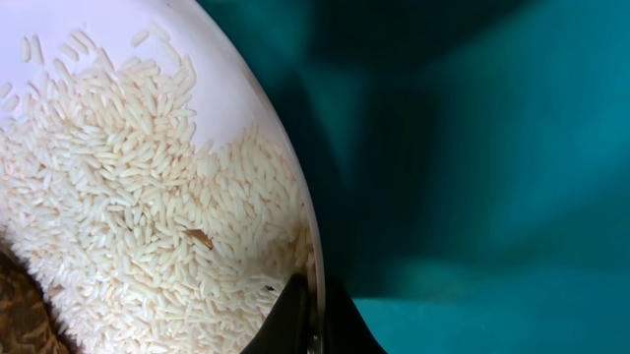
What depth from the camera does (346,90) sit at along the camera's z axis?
81 mm

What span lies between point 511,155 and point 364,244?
0.044m

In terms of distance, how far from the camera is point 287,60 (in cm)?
8.3

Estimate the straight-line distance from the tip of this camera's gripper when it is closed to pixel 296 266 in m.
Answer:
0.009

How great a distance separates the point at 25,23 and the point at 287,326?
11.6cm

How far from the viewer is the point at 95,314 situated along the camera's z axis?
11.5 centimetres

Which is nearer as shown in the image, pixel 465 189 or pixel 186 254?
pixel 465 189

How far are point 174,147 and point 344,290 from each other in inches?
2.51

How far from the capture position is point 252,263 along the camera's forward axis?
9.9cm

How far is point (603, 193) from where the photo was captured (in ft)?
0.246

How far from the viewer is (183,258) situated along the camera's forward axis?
0.335 feet

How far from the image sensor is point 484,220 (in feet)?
0.272

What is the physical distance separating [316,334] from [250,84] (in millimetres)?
70

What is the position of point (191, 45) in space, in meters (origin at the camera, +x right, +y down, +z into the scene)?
(-0.034, -0.036, 0.087)

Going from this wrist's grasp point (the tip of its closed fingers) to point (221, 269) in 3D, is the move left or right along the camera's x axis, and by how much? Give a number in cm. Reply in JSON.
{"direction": "left", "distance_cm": 2.9}

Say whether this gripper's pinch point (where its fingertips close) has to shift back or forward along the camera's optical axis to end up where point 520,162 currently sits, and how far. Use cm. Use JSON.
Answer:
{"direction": "back", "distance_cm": 1.9}

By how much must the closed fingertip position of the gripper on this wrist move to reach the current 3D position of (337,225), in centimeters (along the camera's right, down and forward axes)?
(0.7, -2.0, -0.2)

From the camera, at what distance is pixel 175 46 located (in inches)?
3.46

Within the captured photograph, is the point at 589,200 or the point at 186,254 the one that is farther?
the point at 186,254

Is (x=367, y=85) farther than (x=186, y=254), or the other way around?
(x=186, y=254)

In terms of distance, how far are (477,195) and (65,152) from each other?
12.4 centimetres

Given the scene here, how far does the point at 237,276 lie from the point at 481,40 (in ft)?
0.304

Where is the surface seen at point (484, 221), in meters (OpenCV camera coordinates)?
(0.044, 0.012, 0.083)

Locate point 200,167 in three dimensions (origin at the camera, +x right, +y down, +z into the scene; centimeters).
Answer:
(-3.4, -0.3, 9.5)

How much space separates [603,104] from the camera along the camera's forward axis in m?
0.070
